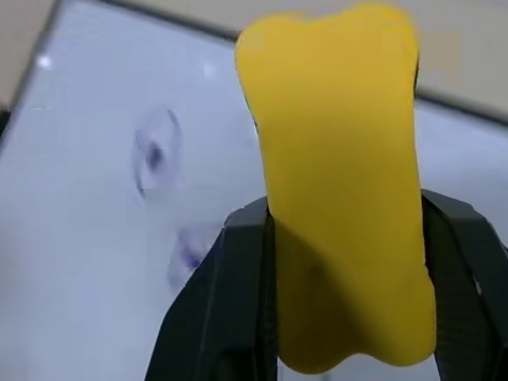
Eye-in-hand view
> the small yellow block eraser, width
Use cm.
2.6cm
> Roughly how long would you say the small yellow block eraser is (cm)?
6.1cm
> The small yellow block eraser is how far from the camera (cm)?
8.3cm
